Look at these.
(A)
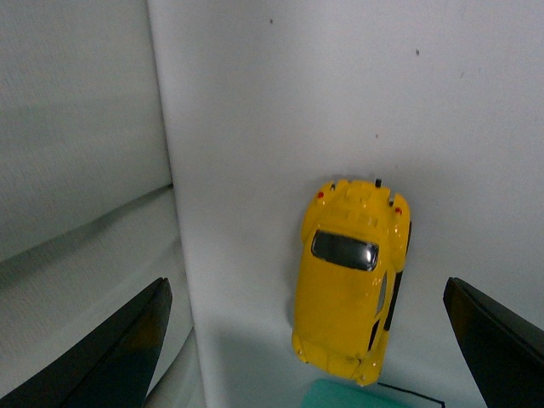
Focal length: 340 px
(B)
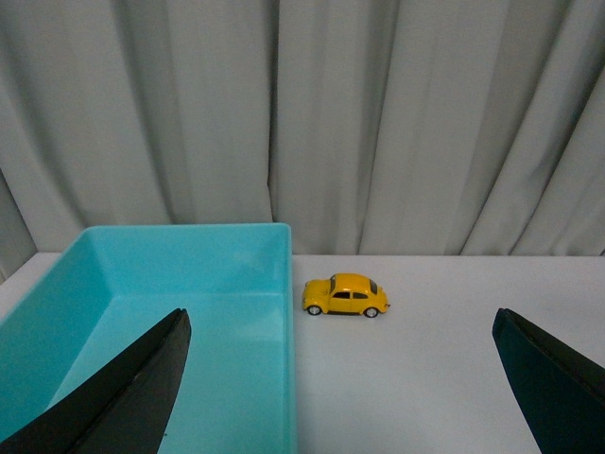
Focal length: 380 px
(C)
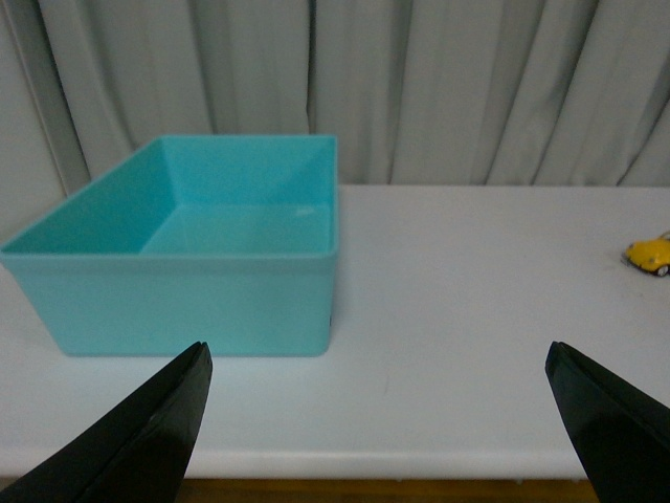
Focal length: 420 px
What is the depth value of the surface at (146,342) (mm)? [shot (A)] 83 mm
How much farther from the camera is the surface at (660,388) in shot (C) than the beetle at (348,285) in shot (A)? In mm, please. 212 mm
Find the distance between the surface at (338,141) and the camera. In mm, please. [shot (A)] 150 mm
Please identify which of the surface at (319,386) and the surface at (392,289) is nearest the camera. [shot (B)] the surface at (319,386)
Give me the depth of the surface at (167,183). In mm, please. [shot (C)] 589 mm
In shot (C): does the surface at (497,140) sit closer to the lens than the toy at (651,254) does no
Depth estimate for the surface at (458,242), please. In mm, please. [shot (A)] 144 mm
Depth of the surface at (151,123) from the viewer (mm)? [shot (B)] 459 mm
